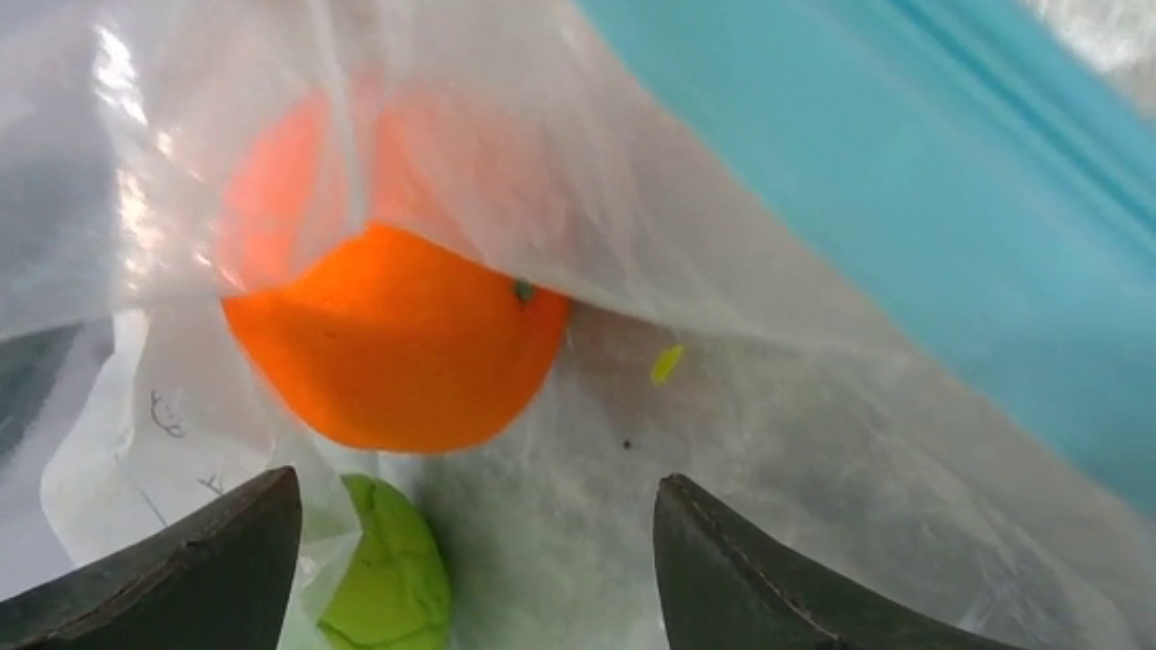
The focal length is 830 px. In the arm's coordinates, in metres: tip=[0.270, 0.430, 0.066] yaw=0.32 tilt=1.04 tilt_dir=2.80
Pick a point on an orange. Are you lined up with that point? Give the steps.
Orange: pixel (397, 347)
Where the gripper would land if lowered straight down: (661, 434)
Offset right in the picture ≈ -0.022 m
Offset up in the picture ≈ 0.023 m
Picture right, in the arm's axes = (cos(yaw), sin(yaw)) = (cos(0.32), sin(0.32)) = (0.949, 0.315)
Picture up, in the arm's axes = (-sin(yaw), cos(yaw)) = (-0.315, 0.949)
Move = offset right × picture right + offset up × picture up = -0.022 × (0.949, 0.315) + 0.023 × (-0.315, 0.949) = (-0.028, 0.015) m
Goal = tip + move = (0.270, 0.430) + (-0.028, 0.015) = (0.242, 0.445) m
Distance to move = √((-0.028)² + 0.015²) = 0.032 m
Lined up (within 0.02 m)? 0.032 ≥ 0.02, so no
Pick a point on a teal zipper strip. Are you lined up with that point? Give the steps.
Teal zipper strip: pixel (896, 110)
Where the gripper would land if lowered straight down: (661, 434)
Offset right in the picture ≈ 0.043 m
Offset up in the picture ≈ 0.066 m
Picture right, in the arm's axes = (cos(yaw), sin(yaw)) = (cos(0.32), sin(0.32)) = (0.949, 0.315)
Picture up, in the arm's axes = (-sin(yaw), cos(yaw)) = (-0.315, 0.949)
Move = offset right × picture right + offset up × picture up = 0.043 × (0.949, 0.315) + 0.066 × (-0.315, 0.949) = (0.020, 0.076) m
Goal = tip + move = (0.270, 0.430) + (0.020, 0.076) = (0.290, 0.506) m
Distance to move = √(0.020² + 0.076²) = 0.079 m
Lined up (within 0.02 m)? 0.079 ≥ 0.02, so no
